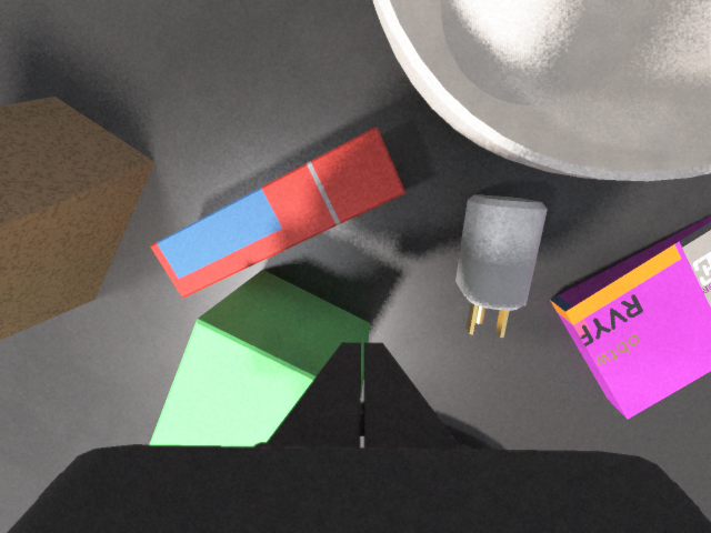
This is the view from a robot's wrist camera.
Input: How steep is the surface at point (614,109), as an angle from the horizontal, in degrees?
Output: about 57 deg
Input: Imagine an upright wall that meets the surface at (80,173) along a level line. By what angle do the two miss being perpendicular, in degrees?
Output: about 66 deg
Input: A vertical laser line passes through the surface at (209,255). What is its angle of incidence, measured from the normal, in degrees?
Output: about 0 deg
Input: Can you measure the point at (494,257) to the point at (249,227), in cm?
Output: about 9.4 cm
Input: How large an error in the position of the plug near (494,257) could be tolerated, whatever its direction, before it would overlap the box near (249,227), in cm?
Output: about 2.8 cm
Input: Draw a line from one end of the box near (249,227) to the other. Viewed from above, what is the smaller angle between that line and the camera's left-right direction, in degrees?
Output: about 26 deg
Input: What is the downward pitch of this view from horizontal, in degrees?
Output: about 73 deg
